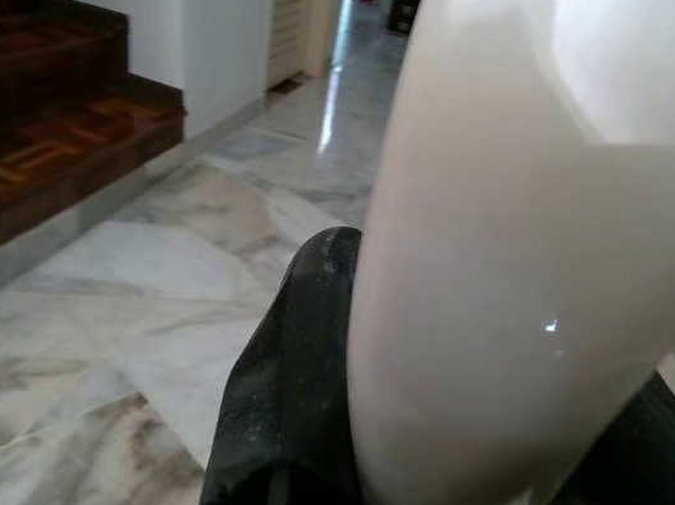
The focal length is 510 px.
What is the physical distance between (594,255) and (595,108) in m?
0.02

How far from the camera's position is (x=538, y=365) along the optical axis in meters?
0.07

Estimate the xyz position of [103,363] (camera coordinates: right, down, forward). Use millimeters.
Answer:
(-440, 210, 979)

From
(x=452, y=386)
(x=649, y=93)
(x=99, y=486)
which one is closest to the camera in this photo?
(x=649, y=93)

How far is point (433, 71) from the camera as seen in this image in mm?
68

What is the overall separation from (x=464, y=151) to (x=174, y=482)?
89.1 cm

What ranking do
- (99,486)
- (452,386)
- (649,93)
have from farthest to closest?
(99,486)
(452,386)
(649,93)

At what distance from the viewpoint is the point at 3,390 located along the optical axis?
90.1 cm

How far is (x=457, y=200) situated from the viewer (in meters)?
0.07

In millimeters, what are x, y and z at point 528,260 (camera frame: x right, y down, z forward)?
(25, 1, 66)

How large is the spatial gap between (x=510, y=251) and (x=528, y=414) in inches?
1.08

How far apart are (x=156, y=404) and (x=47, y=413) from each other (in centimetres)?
17.2

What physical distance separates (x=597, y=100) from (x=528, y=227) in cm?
1.7

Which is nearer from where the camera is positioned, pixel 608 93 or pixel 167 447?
pixel 608 93

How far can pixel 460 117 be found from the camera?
0.07 m

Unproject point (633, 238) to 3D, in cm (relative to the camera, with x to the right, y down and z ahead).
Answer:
(3.6, -0.2, 6.1)

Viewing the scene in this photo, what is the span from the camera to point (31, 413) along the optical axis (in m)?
0.88

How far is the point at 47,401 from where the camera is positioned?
2.942ft

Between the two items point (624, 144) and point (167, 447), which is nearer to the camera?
point (624, 144)

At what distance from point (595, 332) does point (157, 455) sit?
912mm

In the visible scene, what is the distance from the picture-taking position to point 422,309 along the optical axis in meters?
0.07

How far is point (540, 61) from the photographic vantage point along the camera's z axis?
6.1cm
